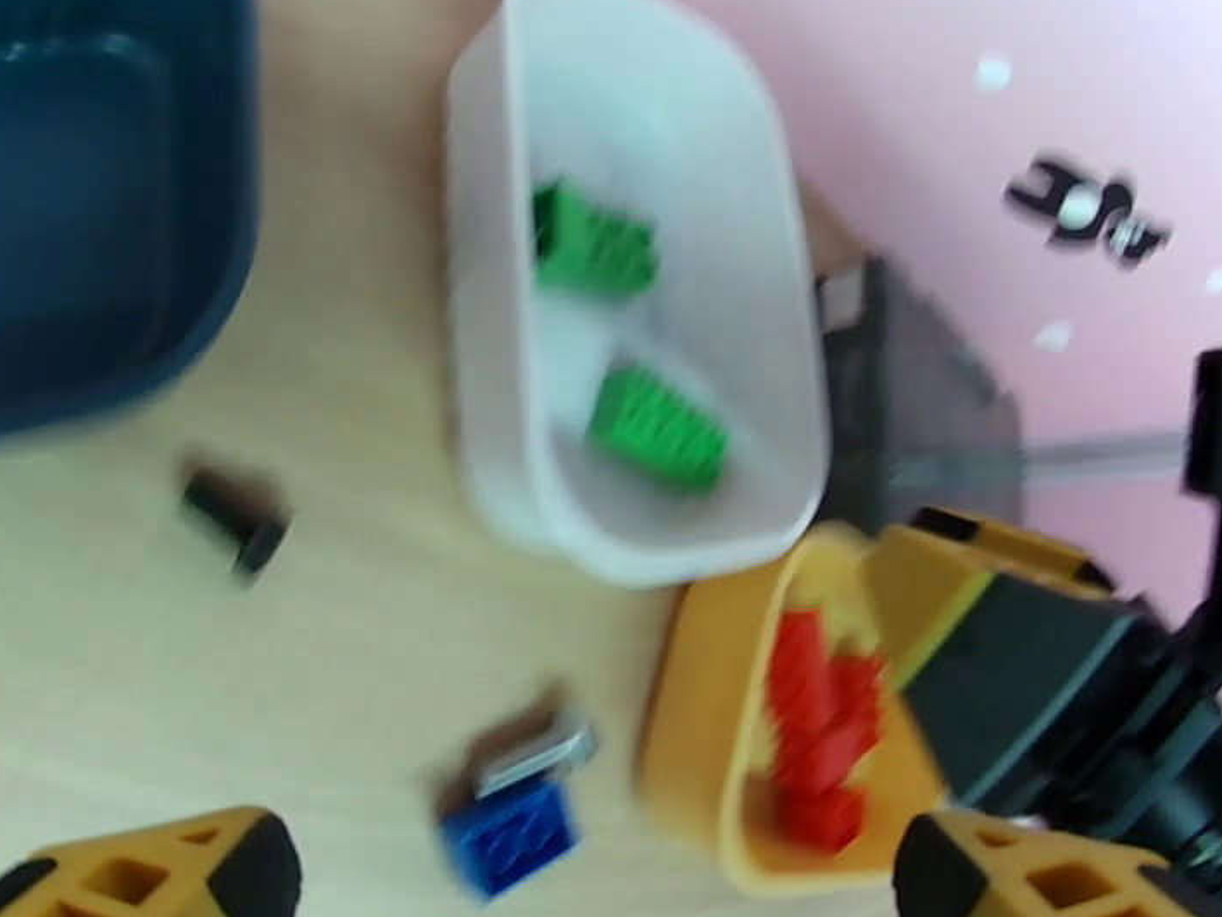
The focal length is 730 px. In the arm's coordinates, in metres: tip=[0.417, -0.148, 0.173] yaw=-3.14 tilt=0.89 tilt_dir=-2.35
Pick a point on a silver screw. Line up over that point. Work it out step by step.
Silver screw: at (534, 758)
Going straight down, the gripper lands at: (261, 694)
Gap right in the image ~ 0.099 m
Gap up in the image ~ -0.028 m
Image right, in the arm's axes = (cos(yaw), sin(yaw)) = (cos(-3.14), sin(-3.14)) = (-1.000, -0.002)
Image up, in the arm's axes = (-sin(yaw), cos(yaw)) = (0.002, -1.000)
Move = gap right * image right + gap up * image up = 0.099 * (-1.000, -0.002) + (-0.028) * (0.002, -1.000) = (-0.099, 0.028) m
Target = tip + move = (0.417, -0.148) + (-0.099, 0.028) = (0.318, -0.120) m
Distance to move = sqrt((-0.099)**2 + 0.028**2) = 0.103 m
Lined up already (within 0.02 m)? 0.103 >= 0.02, so no
